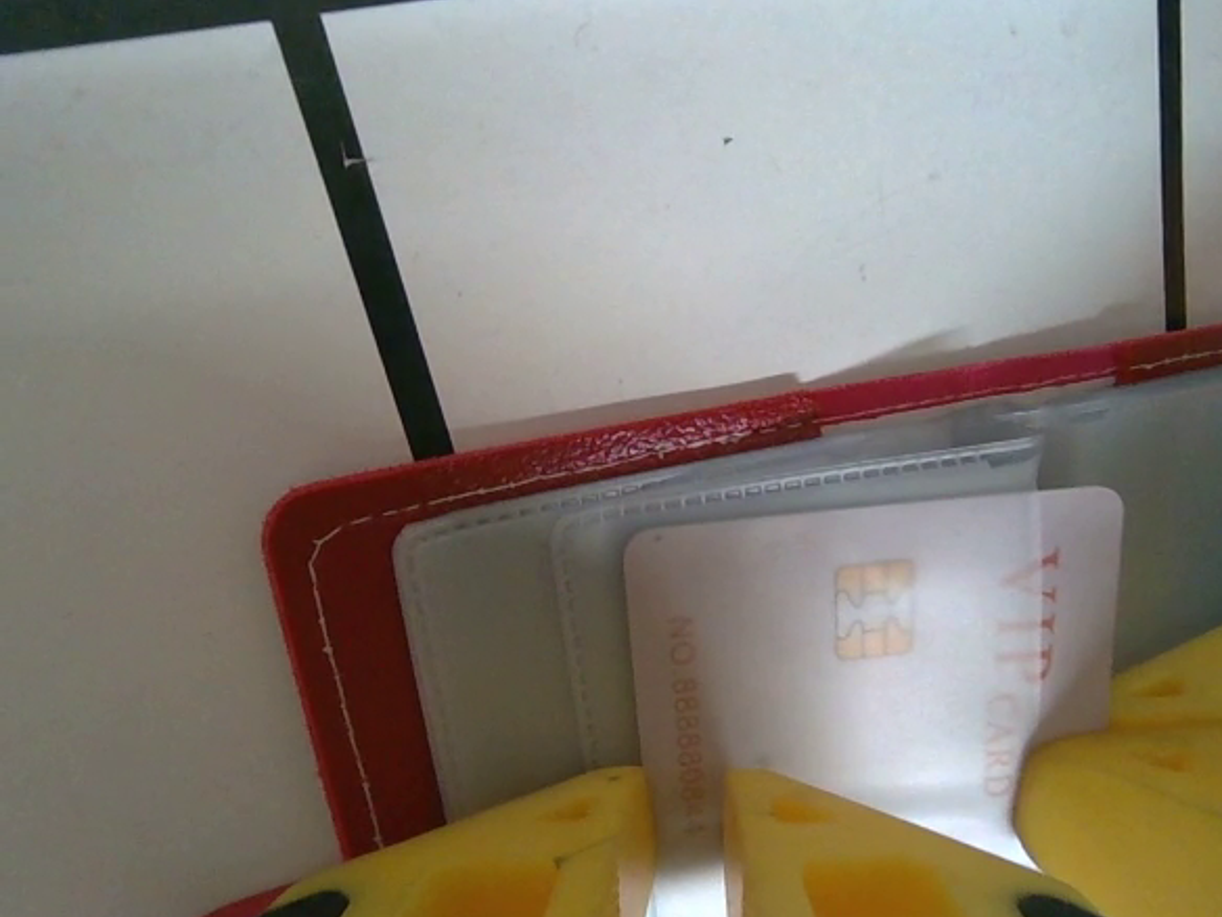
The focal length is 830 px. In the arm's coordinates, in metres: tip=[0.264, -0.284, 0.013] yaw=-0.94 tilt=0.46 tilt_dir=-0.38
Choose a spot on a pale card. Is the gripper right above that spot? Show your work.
Pale card: at (892, 691)
Spot straight below the gripper: (678, 806)
Gap right in the image ≈ 0.022 m
Gap up in the image ≈ 0.013 m
Image right, in the arm's axes = (cos(yaw), sin(yaw)) = (cos(-0.94), sin(-0.94)) = (0.590, -0.808)
Image up, in the arm's axes = (-sin(yaw), cos(yaw)) = (0.808, 0.590)
Move = gap right × image right + gap up × image up = 0.022 × (0.590, -0.808) + 0.013 × (0.808, 0.590) = (0.023, -0.010) m
New position = tip + move = (0.264, -0.284) + (0.023, -0.010) = (0.287, -0.294) m
Distance to move = √(0.023² + (-0.010)²) = 0.025 m
Lined up (within 0.02 m)? 0.025 ≥ 0.02, so no
